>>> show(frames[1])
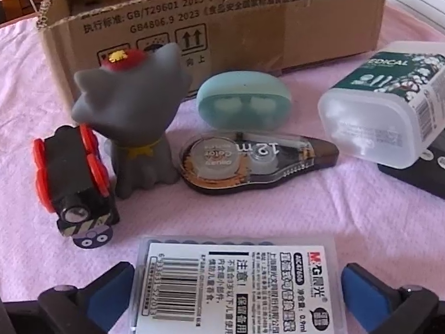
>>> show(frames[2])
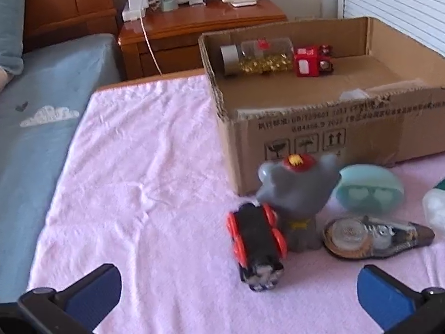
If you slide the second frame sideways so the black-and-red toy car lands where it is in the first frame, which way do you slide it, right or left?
Left

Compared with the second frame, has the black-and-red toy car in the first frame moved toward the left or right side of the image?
Left

